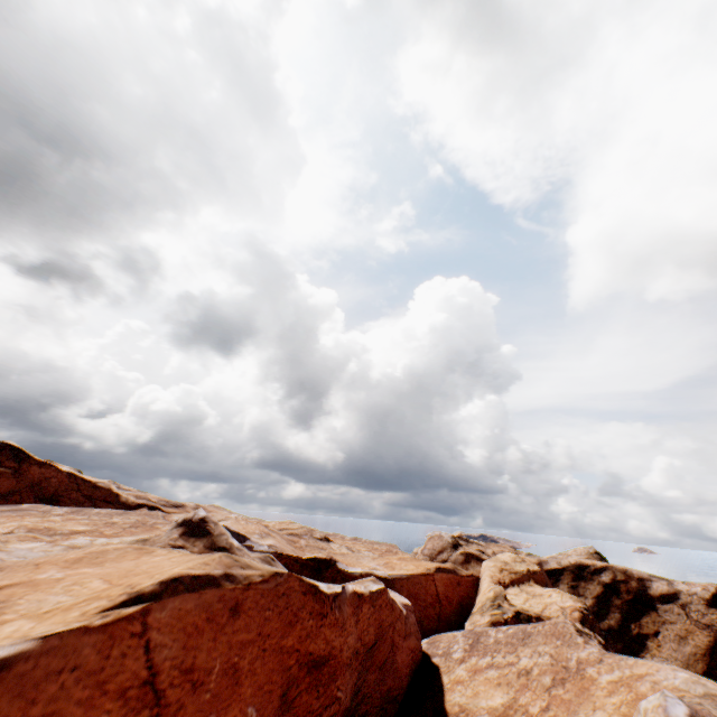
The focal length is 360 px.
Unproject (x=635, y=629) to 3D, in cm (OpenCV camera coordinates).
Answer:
(2751, 2684, 3556)

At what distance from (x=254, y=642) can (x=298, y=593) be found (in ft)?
6.91

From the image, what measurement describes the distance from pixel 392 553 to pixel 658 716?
183 ft

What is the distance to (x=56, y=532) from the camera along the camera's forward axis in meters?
26.1

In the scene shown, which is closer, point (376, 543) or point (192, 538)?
point (192, 538)

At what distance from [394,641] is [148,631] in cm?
1619

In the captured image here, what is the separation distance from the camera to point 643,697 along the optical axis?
14.6m

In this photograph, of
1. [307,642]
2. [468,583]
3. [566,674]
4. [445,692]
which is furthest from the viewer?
[468,583]

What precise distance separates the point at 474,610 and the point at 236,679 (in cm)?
2822

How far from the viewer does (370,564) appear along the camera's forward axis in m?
37.1

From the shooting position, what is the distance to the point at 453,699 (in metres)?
18.1

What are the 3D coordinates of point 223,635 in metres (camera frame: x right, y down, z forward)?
(-3.51, 7.20, 9.31)

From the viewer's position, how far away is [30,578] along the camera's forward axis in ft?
31.9

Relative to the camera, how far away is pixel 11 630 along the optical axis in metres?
7.07

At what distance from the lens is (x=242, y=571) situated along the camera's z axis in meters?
10.9

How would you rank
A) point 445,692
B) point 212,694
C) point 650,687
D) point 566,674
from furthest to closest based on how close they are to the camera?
point 445,692 > point 566,674 > point 650,687 > point 212,694

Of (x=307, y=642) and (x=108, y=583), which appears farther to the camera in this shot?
(x=307, y=642)

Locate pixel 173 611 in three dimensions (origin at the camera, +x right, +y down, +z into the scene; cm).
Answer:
(-439, 598, 848)

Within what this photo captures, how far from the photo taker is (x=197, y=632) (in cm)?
879

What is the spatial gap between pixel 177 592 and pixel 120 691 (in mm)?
1882

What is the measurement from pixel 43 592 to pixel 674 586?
51.3m

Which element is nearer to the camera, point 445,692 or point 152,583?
point 152,583

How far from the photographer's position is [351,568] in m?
32.2
